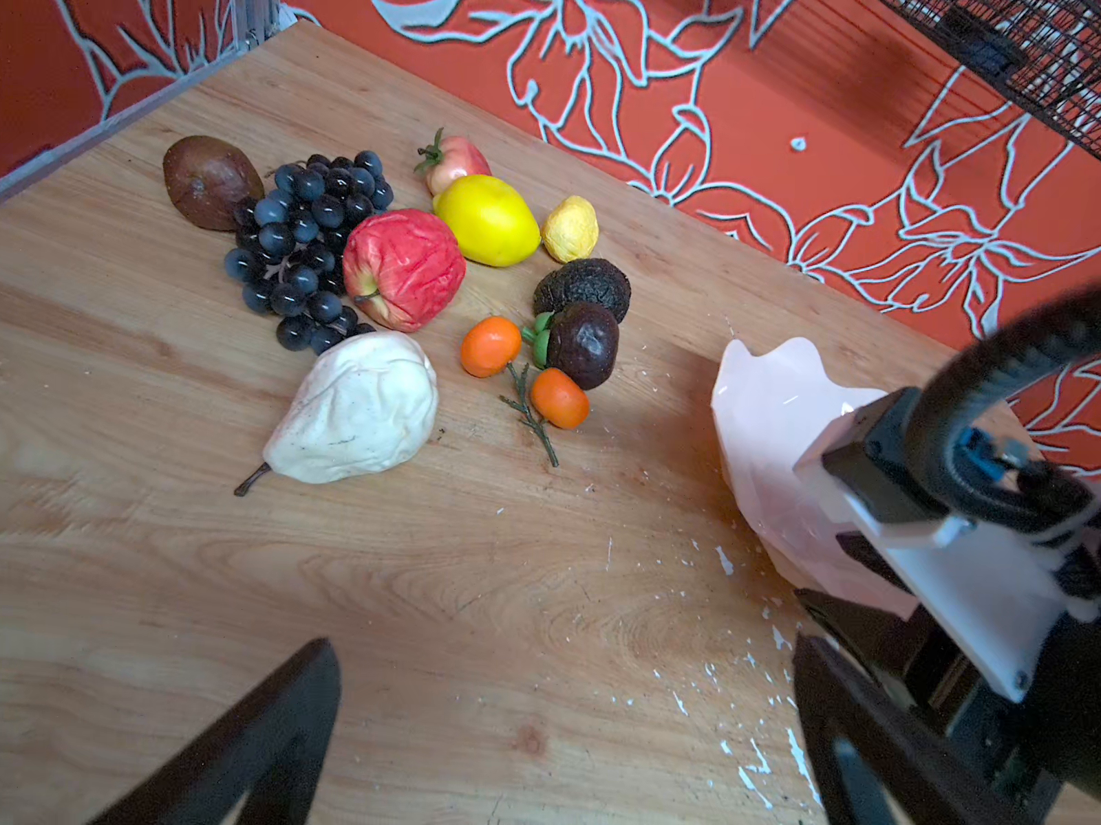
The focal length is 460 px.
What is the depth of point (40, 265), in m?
0.25
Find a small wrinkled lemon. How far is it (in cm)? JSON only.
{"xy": [573, 221], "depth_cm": 41.9}
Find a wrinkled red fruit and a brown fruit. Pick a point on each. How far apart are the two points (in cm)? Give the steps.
Wrinkled red fruit: at (403, 265), depth ≈ 28.6 cm
Brown fruit: at (210, 176), depth ≈ 27.9 cm
Offset in the image plane ≈ 12.4 cm
Depth offset = 28.6 − 27.9 = 0.7 cm
Straight-line distance = √(offset in the image plane² + depth offset²) = √(12.4² + 0.7²) = 12.4 cm
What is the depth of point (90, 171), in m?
0.30
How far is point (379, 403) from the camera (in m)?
0.23
